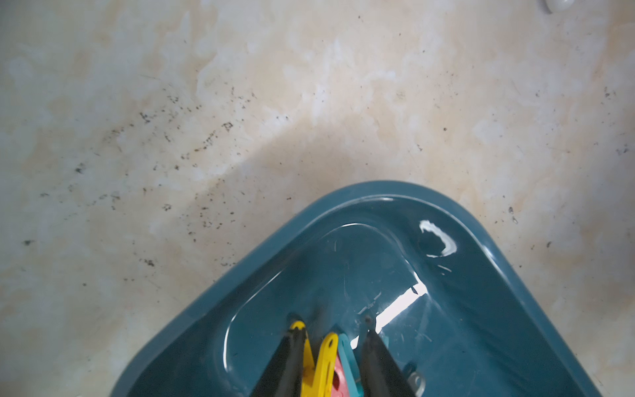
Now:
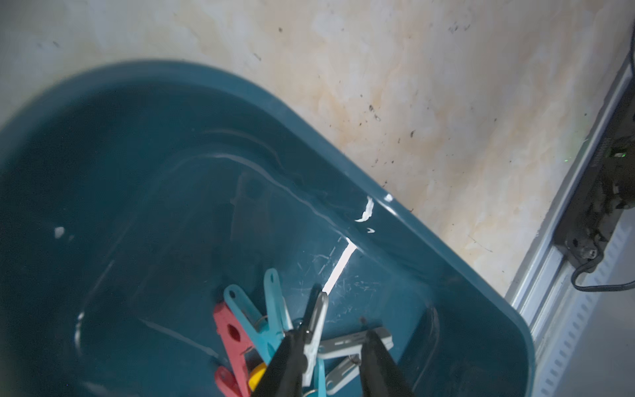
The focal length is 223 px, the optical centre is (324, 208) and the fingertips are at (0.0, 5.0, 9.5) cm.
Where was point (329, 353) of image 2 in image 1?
out of view
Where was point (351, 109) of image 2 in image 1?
[490, 206]
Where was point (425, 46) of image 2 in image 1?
[584, 162]
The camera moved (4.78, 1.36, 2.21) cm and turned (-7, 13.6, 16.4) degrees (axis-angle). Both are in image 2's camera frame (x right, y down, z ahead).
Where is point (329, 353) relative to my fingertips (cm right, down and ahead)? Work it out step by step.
In image 1: out of view, so can't triangulate
Depth: about 14.9 cm
Right of the camera: about 0.3 cm
Down from the camera: about 9.0 cm
Offset = (right, down, depth) - fingertips = (0.3, 9.0, 14.9) - (0.0, 5.0, 9.5) = (0.3, 4.0, 5.4) cm
Between the fingers? no
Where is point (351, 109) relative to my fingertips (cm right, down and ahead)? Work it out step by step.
In image 1: (490, 206)
Lens distortion: small
Without the rotation = (490, 206) rotated by (7, -13.6, -16.4) degrees = (412, 146)
Parallax in x = 412 - 351 = 61 px
Pixels from centre = 412 - 324 = 88 px
Depth = (focal length * move right - pixels from centre * move ahead) / parallax = (223 * 4.78 - 88 * 2.21) / 61 = (1065.94 - 194.48) / 61 = 871.46 / 61 = 14.3 cm
Right of the camera: about 1.7 cm
Down from the camera: about -6.0 cm
Offset = (right, down, depth) - fingertips = (1.7, -6.0, 14.3) - (0.0, 5.0, 9.5) = (1.7, -11.0, 4.8) cm
Between the fingers? no
